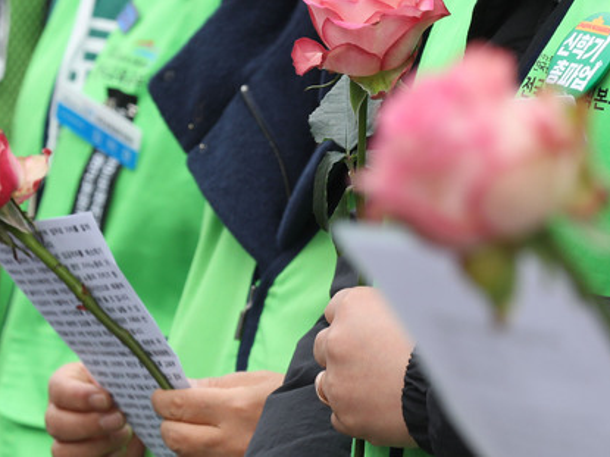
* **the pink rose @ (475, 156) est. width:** 0.09 meters
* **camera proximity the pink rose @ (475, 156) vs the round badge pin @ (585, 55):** the pink rose
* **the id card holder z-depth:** 2.08 meters
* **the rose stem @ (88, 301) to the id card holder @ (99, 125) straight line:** 0.65 meters
